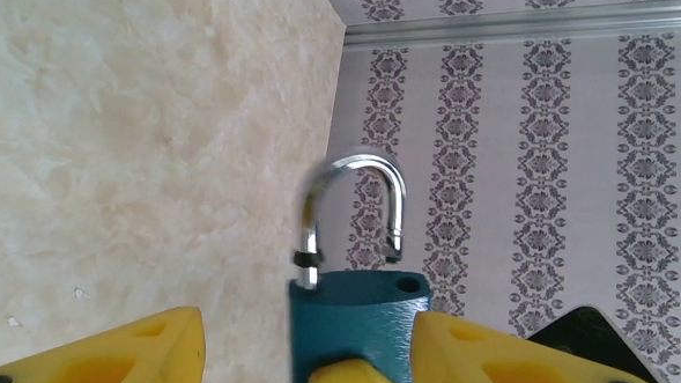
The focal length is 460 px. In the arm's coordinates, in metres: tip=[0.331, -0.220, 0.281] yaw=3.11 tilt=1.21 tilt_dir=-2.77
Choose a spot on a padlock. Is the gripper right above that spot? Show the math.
Padlock: at (358, 319)
Where the gripper would land: left of the picture
Gap right in the picture ≈ 0.024 m
Gap up in the picture ≈ -0.006 m
Picture right, in the arm's axes = (cos(yaw), sin(yaw)) = (cos(3.11), sin(3.11)) = (-1.000, 0.032)
Picture up, in the arm's axes = (-sin(yaw), cos(yaw)) = (-0.032, -1.000)
Move = gap right × picture right + gap up × picture up = 0.024 × (-1.000, 0.032) + (-0.006) × (-0.032, -1.000) = (-0.024, 0.007) m
Goal = tip + move = (0.331, -0.220) + (-0.024, 0.007) = (0.307, -0.213) m
Length of the move = √((-0.024)² + 0.007²) = 0.025 m
Lined up (within 0.02 m)? 0.025 ≥ 0.02, so no
